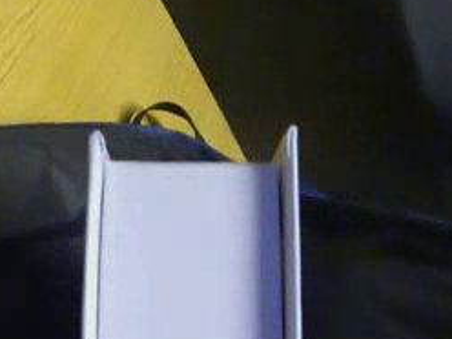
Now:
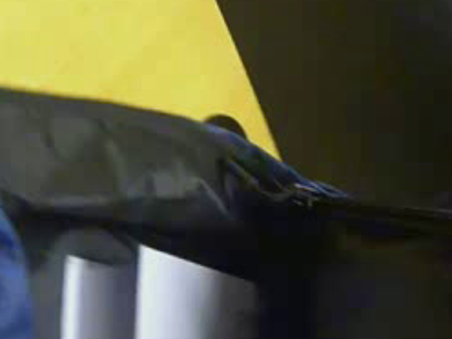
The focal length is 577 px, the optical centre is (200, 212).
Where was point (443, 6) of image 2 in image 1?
out of view
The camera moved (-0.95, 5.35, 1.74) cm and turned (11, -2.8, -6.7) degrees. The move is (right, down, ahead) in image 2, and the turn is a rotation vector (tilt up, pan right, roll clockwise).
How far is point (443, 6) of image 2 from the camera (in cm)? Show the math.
Same point in image 1: out of view, so can't triangulate
Depth by eye ≈ 30.7 cm
